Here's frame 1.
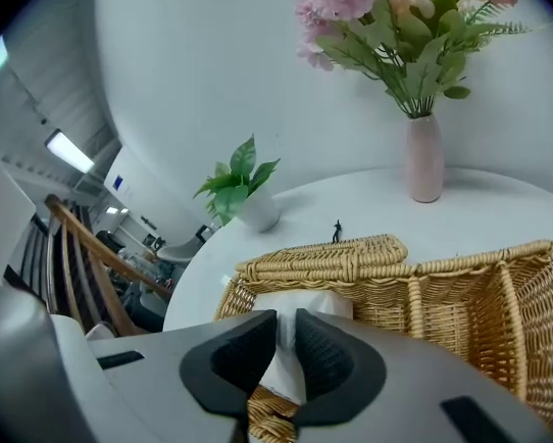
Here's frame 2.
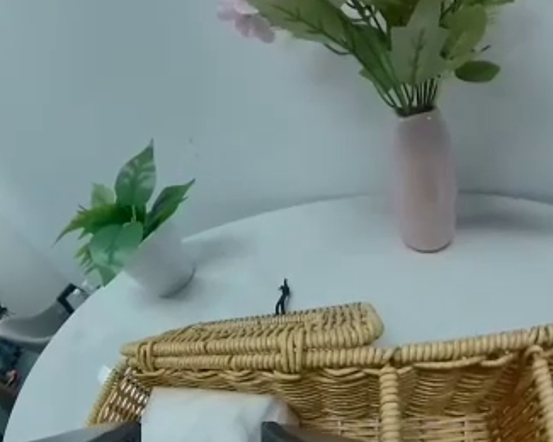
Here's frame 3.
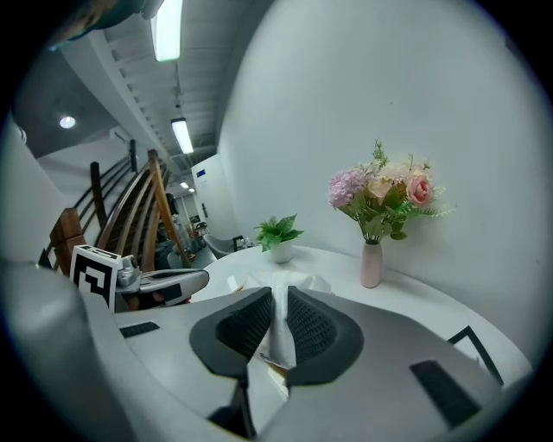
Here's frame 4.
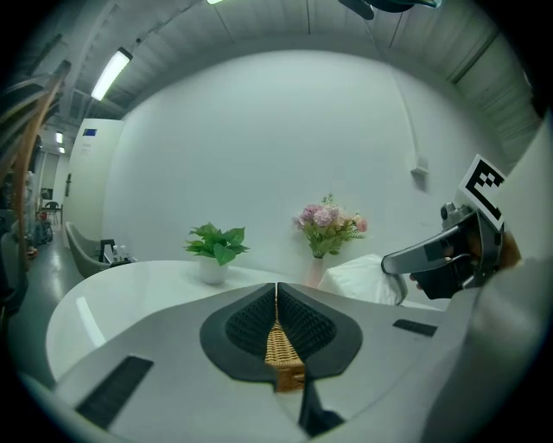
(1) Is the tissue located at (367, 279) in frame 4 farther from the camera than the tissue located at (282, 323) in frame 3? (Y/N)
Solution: Y
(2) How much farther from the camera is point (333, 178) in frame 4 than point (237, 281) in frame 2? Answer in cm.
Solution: 17.6
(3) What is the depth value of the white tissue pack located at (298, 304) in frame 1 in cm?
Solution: 11.1
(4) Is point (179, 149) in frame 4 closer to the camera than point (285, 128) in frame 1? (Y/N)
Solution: N
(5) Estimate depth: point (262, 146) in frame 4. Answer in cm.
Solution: 55.3
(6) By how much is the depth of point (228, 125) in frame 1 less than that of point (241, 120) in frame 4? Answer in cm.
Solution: 12.7
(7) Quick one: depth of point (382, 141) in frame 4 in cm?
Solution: 45.5
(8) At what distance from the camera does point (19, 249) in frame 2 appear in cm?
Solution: 158.8
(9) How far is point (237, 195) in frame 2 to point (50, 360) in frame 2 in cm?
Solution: 49.1
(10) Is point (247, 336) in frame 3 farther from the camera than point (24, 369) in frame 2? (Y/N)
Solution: N
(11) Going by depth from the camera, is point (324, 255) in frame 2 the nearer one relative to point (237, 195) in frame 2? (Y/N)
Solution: Y
